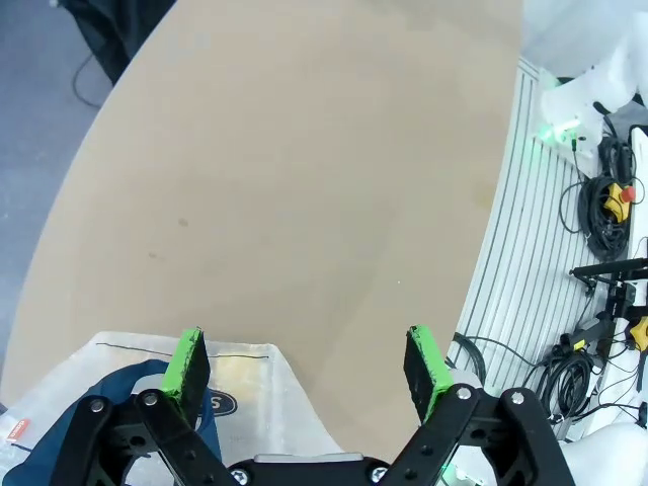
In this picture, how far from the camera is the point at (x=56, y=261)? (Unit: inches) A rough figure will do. The depth is 16 in.
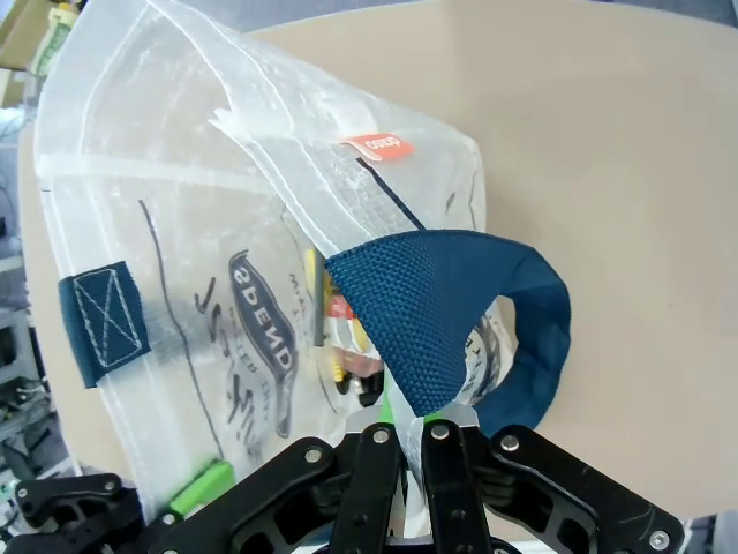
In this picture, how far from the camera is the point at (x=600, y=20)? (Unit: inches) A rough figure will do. The depth is 12 in.
